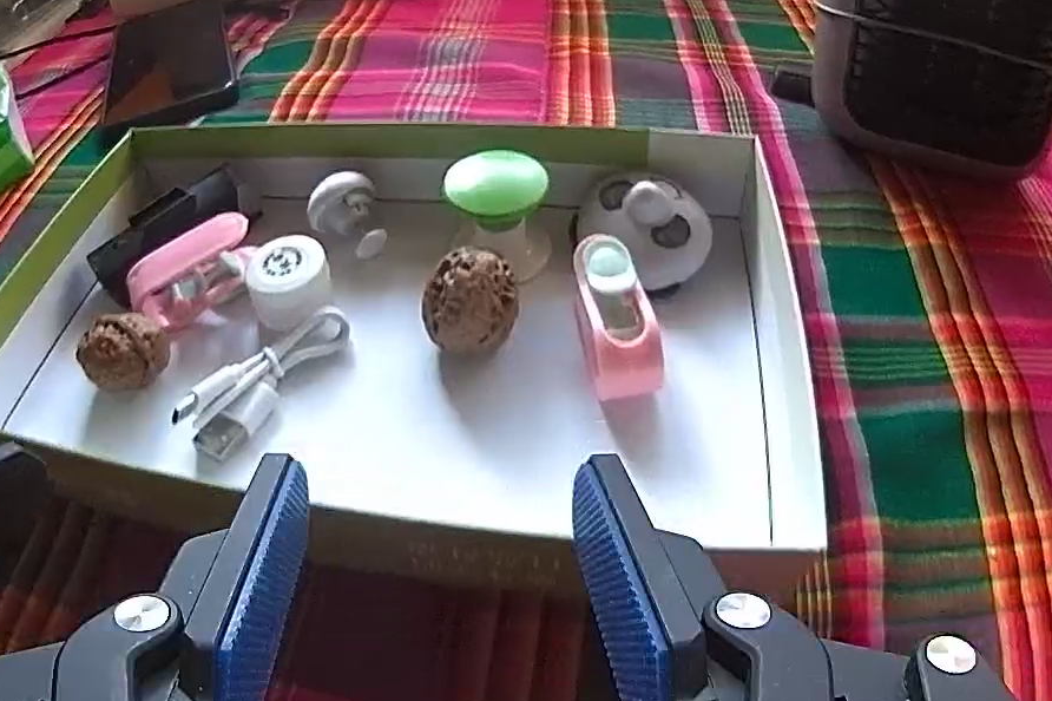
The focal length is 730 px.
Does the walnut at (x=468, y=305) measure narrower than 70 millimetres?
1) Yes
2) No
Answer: 1
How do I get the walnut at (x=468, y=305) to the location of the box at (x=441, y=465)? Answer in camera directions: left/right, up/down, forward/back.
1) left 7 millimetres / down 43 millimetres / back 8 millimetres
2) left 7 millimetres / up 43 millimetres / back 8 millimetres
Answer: 1
